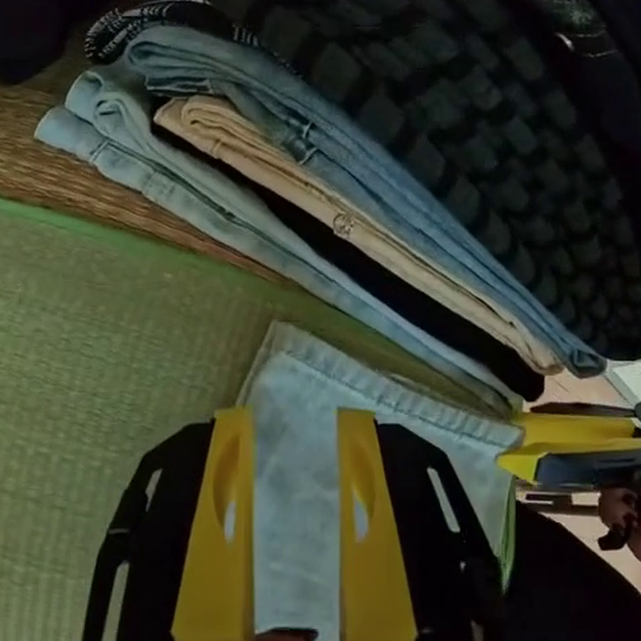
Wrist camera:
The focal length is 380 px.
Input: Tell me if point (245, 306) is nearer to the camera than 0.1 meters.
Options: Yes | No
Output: No
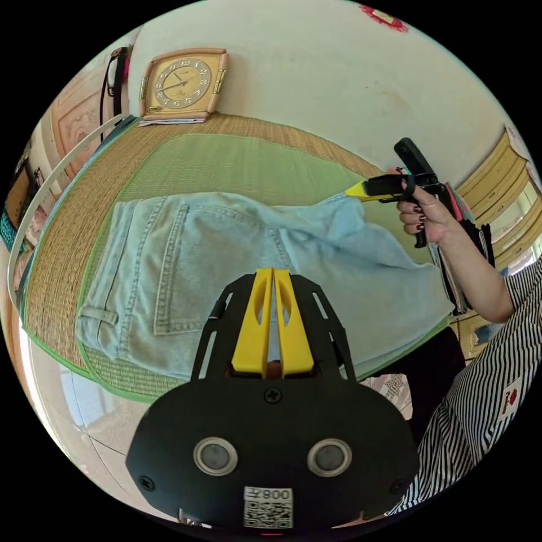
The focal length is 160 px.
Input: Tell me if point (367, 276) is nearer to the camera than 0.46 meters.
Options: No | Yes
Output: Yes
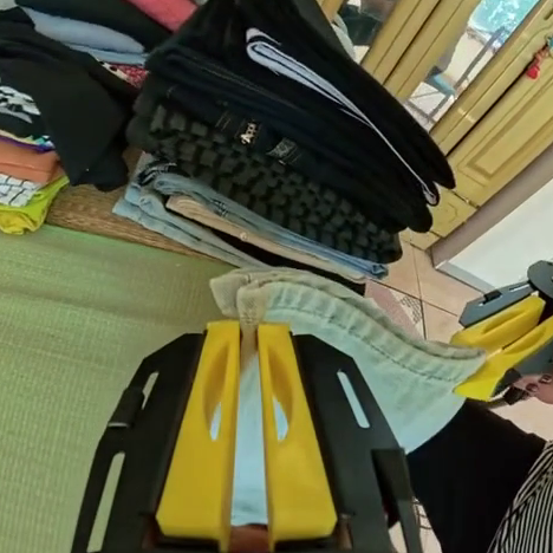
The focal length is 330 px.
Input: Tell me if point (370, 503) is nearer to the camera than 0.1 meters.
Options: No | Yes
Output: Yes
